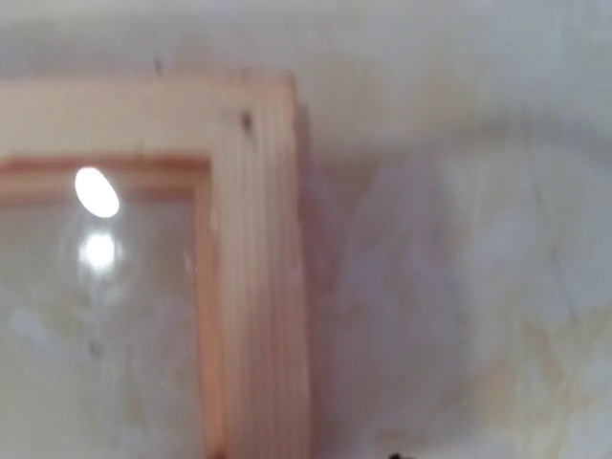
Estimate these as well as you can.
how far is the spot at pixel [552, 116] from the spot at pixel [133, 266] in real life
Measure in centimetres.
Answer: 10.7 centimeters
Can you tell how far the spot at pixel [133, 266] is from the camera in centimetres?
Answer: 9.8 centimeters
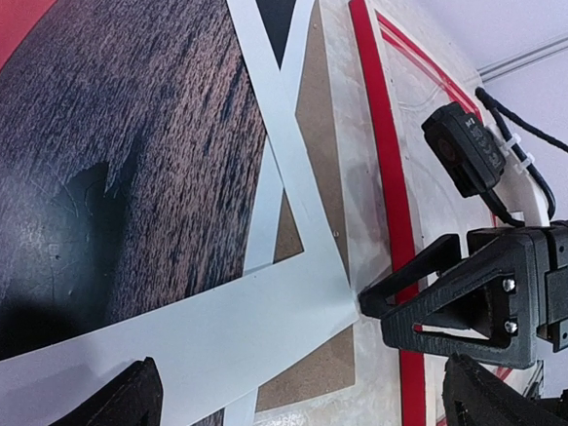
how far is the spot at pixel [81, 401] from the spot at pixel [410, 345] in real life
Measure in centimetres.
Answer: 14.5 centimeters
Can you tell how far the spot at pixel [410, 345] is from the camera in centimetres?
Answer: 15.1 centimeters
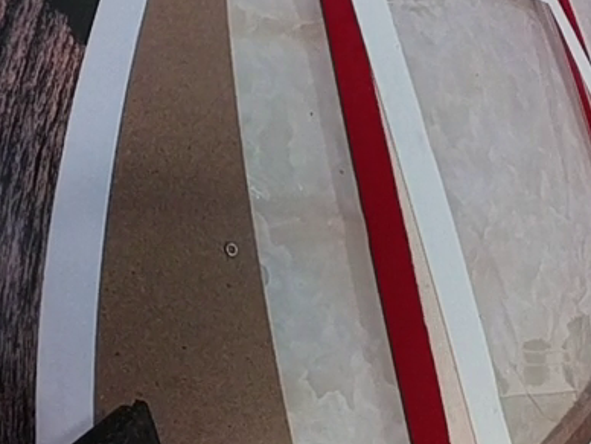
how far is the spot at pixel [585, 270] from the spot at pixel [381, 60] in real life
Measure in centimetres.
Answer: 23.7 centimeters
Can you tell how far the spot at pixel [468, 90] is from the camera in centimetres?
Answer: 29.8 centimeters
